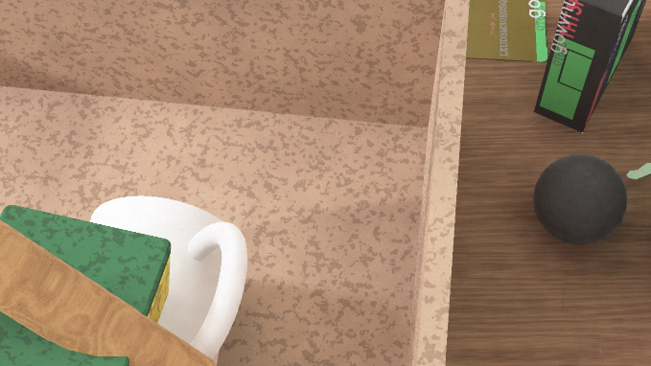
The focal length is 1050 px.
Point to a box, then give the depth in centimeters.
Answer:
(596, 27), 47.6 centimeters

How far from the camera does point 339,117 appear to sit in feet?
1.770

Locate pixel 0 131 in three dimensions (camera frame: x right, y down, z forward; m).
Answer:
(-0.166, -0.026, 0.538)

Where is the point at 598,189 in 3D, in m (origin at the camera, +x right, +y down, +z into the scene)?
(0.123, 0.003, 0.472)

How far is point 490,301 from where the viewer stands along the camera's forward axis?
488mm

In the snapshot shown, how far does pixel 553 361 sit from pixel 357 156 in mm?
139

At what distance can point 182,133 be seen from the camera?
1.760ft

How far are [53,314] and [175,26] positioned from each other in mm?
188

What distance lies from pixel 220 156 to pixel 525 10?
0.191 metres

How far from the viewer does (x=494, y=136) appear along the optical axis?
0.538 meters

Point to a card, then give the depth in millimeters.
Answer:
(505,3), 586 millimeters

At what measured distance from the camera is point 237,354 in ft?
1.548

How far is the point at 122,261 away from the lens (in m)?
0.386

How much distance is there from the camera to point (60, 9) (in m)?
0.494

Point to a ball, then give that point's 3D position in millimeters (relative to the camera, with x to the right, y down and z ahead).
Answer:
(580, 199), at (114, 8, 472)

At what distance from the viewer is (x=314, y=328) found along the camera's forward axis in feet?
1.570
